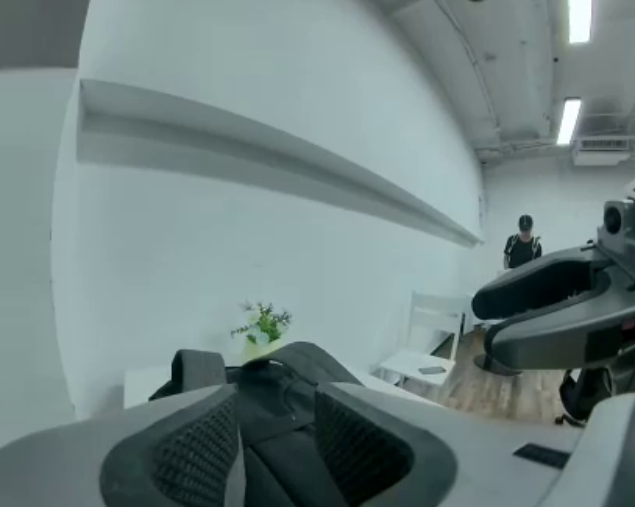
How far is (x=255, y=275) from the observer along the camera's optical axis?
0.844m

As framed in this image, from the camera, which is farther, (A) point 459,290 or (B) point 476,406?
(A) point 459,290

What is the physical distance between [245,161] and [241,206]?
0.171m

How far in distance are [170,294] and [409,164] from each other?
61.22 inches

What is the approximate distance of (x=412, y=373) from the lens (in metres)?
1.297

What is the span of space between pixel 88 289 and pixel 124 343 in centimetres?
19.1

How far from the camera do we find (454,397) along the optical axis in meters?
1.685

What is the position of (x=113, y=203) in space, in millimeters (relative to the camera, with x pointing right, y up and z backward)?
(-547, 149, -495)

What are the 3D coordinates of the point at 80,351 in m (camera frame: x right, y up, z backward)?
(-0.633, -0.263, -0.412)

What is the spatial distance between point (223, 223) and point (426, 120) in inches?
79.82

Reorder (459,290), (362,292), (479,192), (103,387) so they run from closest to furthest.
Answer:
(103,387) → (362,292) → (459,290) → (479,192)

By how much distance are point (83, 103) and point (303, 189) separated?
0.834 m

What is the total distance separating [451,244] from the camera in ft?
9.644

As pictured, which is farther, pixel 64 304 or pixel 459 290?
pixel 459 290

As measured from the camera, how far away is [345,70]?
104.0 cm

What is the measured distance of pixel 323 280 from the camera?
44.17 inches

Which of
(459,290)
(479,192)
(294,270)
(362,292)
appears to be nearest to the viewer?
(294,270)

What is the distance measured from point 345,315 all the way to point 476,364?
196.2 centimetres

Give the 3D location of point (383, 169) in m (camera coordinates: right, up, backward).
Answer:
(0.354, 0.447, -1.239)

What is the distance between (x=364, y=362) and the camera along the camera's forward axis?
145.9cm

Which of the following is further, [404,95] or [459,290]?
[459,290]

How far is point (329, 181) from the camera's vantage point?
3.769ft

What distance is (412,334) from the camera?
2.016 meters
